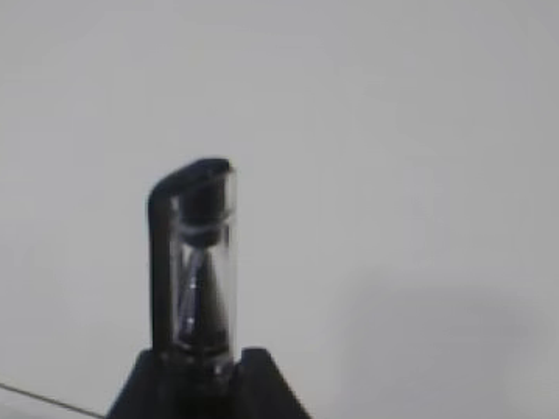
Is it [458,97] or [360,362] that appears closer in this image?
[360,362]

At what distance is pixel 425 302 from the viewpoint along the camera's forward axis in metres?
0.45

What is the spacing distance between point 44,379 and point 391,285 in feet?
0.75

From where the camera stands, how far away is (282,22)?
2.315 feet

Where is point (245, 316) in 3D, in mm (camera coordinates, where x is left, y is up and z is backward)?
(22, -68, -479)

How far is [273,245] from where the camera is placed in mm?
515

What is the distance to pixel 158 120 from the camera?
2.133ft

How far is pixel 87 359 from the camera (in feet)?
1.60

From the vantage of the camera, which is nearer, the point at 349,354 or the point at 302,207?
the point at 349,354

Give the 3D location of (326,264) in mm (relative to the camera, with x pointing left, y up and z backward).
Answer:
(-30, -35, -493)

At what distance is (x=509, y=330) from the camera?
1.405ft

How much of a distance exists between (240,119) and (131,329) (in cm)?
20.9

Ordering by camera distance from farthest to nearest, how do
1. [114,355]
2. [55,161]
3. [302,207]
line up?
[55,161] > [302,207] > [114,355]

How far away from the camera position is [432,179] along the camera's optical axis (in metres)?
0.52

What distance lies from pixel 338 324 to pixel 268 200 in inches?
4.88

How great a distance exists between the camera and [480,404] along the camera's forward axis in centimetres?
40.3

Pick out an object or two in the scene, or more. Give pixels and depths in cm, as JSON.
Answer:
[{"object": "pen", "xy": [196, 259], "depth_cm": 10.6}]
